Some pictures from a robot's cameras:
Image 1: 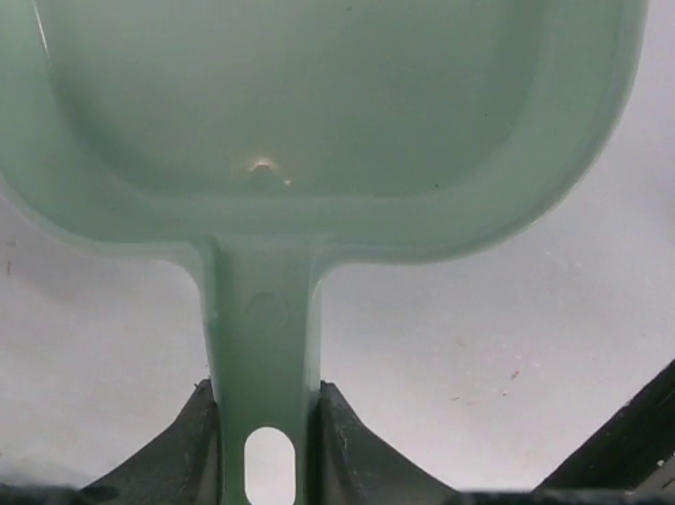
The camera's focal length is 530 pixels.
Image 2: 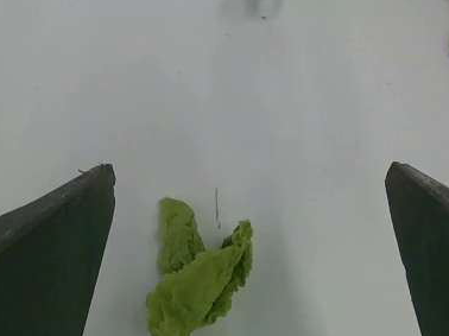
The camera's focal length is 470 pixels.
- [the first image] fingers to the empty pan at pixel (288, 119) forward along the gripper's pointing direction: 5.9 centimetres.
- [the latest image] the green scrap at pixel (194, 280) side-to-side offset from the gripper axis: Left 2.4 centimetres.
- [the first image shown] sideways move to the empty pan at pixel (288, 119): Right 0.5 centimetres.
